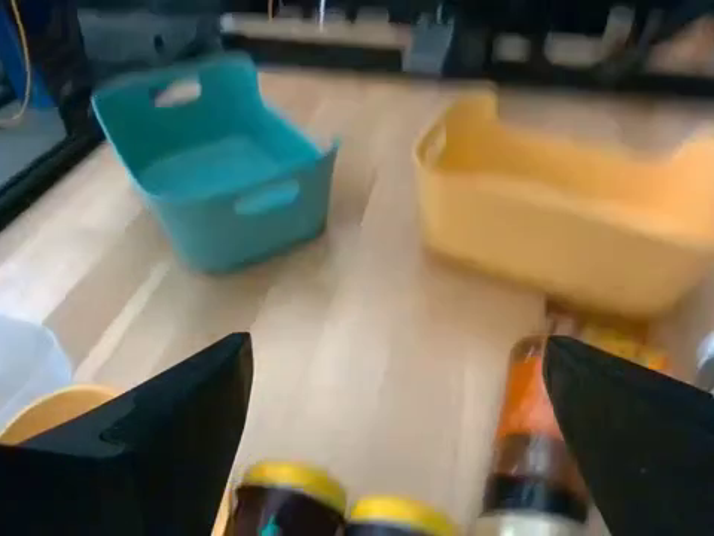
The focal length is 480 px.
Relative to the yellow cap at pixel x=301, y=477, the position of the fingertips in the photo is higher.
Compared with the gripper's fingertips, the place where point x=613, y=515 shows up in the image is lower.
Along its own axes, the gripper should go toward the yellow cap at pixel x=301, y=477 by 28 mm to the left and 96 mm down.
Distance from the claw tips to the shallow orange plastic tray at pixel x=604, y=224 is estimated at 248 mm.
